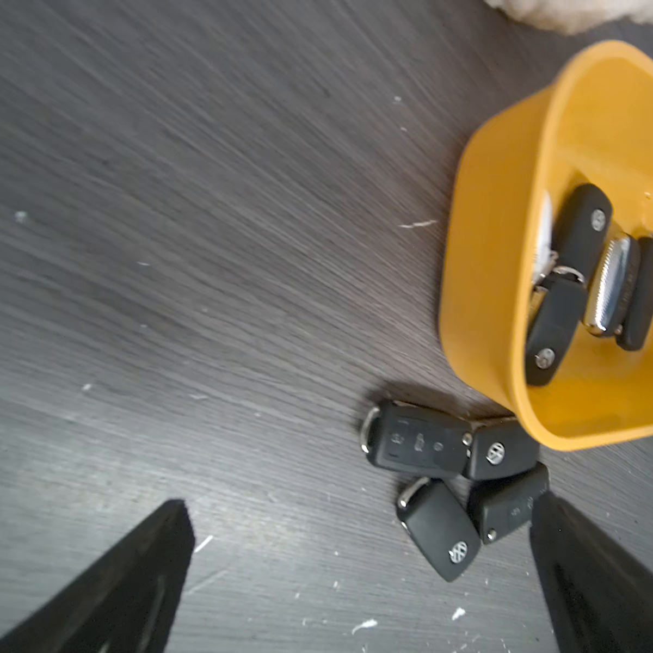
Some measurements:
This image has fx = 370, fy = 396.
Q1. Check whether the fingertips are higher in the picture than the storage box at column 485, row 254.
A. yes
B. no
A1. B.

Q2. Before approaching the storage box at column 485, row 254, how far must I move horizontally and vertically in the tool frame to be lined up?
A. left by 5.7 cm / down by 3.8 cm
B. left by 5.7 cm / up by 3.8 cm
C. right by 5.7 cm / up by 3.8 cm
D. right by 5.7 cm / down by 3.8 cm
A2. C.

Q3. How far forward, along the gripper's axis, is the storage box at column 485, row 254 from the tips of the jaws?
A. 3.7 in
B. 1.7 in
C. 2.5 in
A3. A.

